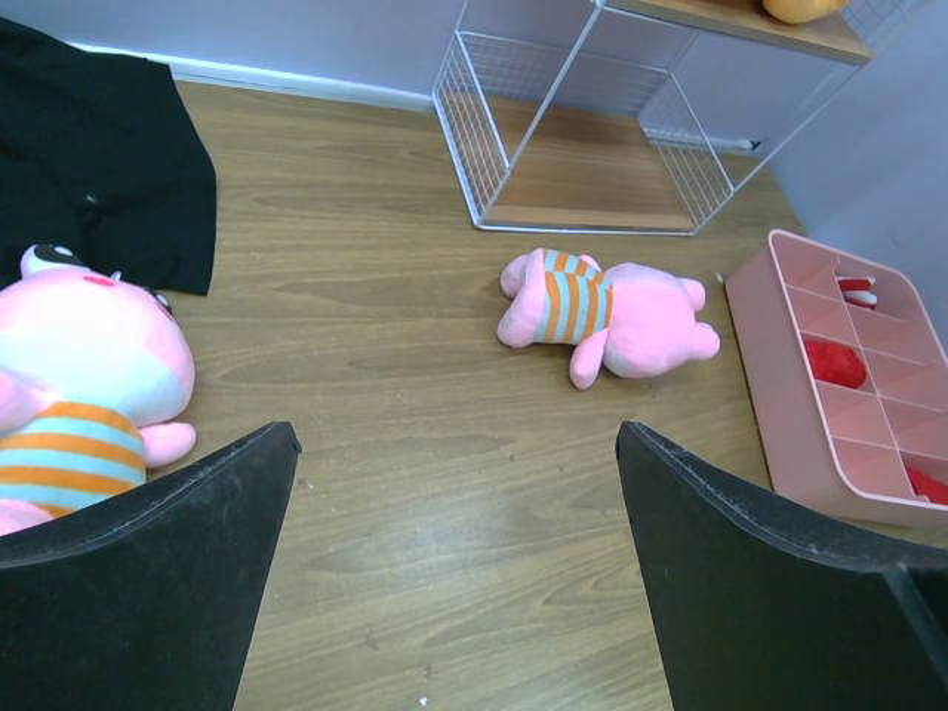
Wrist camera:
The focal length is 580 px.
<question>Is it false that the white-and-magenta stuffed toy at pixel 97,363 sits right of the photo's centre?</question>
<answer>yes</answer>
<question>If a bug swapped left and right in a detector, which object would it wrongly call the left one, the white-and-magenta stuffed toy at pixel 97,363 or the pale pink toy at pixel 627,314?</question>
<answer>the pale pink toy</answer>
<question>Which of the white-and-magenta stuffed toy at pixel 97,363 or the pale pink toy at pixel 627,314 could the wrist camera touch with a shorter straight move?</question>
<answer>the white-and-magenta stuffed toy</answer>
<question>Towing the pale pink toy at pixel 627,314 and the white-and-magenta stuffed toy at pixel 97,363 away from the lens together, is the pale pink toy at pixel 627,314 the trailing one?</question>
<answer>no</answer>
